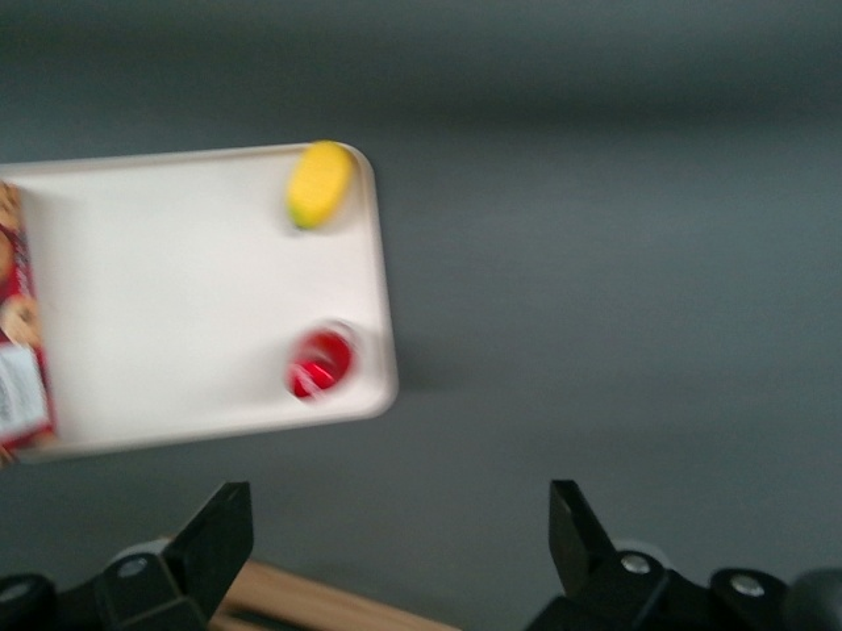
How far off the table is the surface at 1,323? 4.3 centimeters
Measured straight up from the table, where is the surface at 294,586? 2.6 centimeters
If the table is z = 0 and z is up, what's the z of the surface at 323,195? 4.5 centimeters
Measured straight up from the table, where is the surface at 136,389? 0.0 centimeters
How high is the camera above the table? 49.8 centimeters
